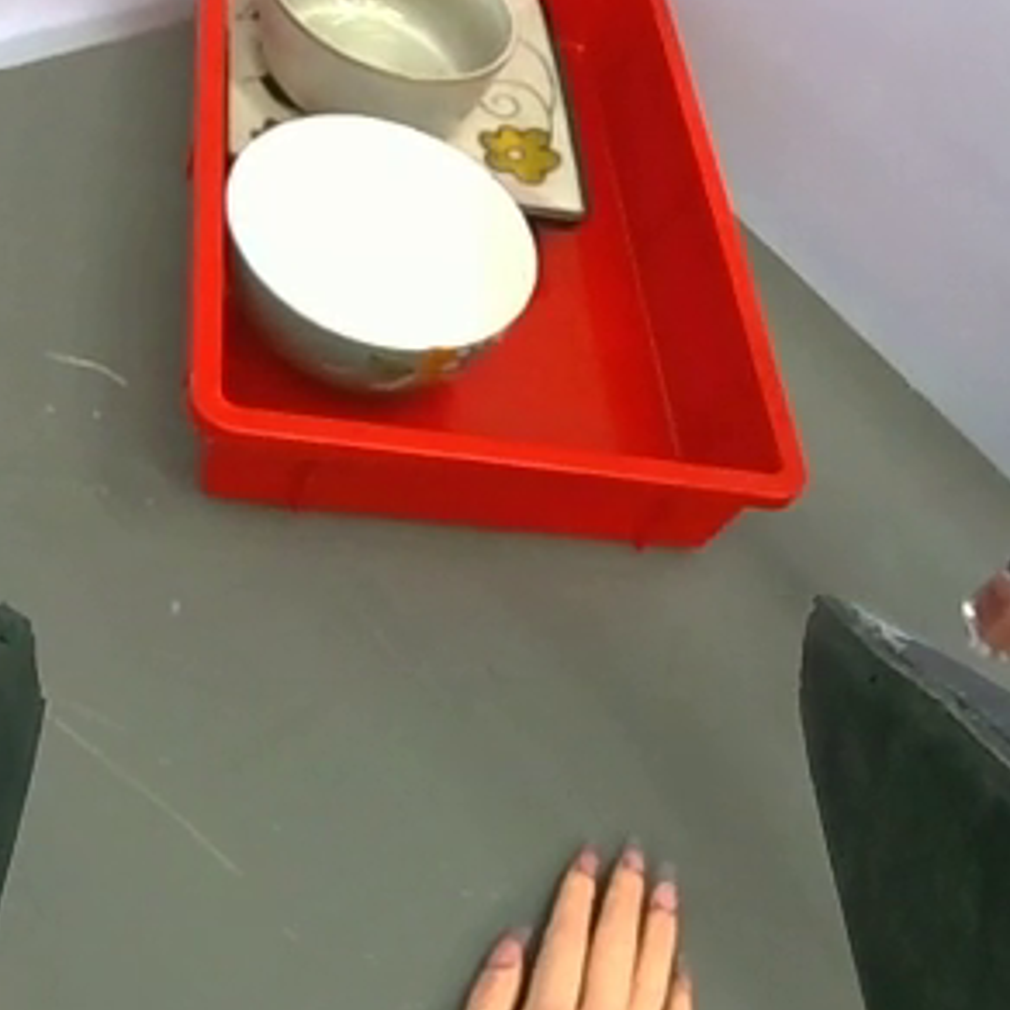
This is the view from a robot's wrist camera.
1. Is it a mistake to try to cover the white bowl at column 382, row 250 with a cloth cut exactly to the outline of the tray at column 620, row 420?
no
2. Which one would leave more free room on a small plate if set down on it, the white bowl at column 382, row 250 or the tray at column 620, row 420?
the white bowl
